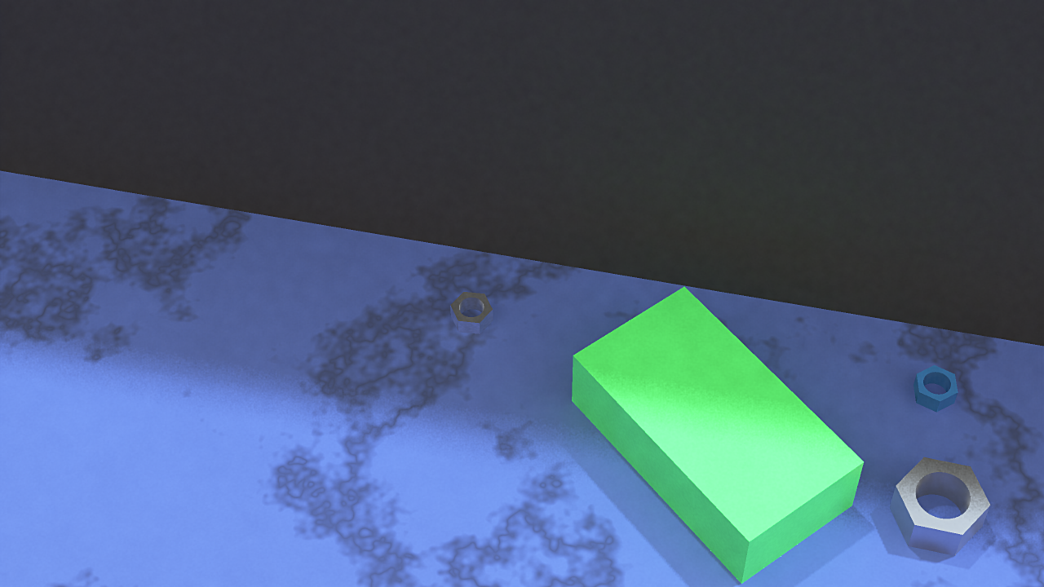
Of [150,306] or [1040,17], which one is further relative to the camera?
[150,306]

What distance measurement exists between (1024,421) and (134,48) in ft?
0.790

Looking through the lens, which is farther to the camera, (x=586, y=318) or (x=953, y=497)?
(x=586, y=318)

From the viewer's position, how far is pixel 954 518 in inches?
16.72

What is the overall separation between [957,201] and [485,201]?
0.119 m

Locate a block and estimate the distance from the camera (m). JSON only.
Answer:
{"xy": [714, 433], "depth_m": 0.428}

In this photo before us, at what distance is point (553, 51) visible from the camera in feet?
1.387

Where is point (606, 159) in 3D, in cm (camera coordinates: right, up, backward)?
(2.1, 3.3, -44.8)

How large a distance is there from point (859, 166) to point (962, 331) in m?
0.066

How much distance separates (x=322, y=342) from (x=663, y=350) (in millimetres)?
90

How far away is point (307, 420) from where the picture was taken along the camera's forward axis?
455 millimetres

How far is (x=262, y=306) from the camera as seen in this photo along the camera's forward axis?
1.565 feet

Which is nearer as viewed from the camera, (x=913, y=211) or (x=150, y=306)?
(x=913, y=211)

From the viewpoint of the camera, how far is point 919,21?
0.391 meters

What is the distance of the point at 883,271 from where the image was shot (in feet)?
1.503

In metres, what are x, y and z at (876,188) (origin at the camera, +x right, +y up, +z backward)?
(0.085, 0.025, -0.435)

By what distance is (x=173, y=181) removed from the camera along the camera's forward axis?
19.42 inches

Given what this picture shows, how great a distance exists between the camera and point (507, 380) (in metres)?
0.462
